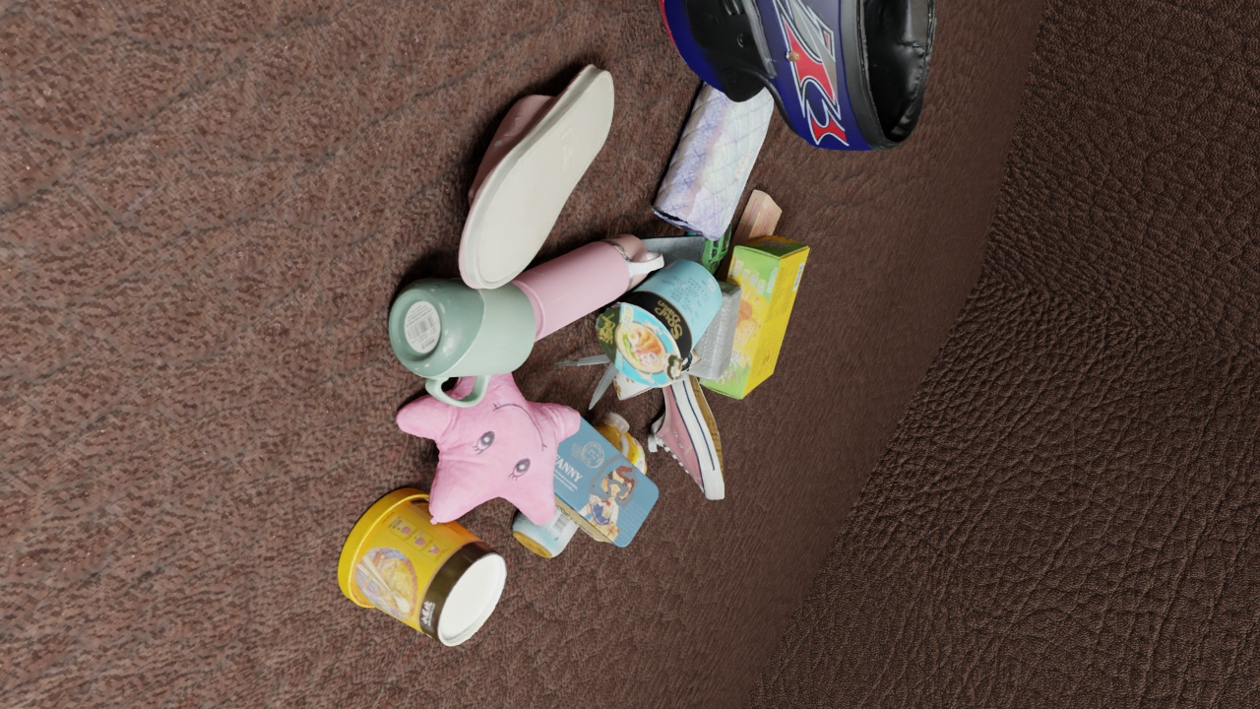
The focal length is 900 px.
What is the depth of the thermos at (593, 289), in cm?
91.6
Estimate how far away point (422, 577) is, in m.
0.78
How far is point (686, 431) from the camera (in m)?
1.26
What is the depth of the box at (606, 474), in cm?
101.1
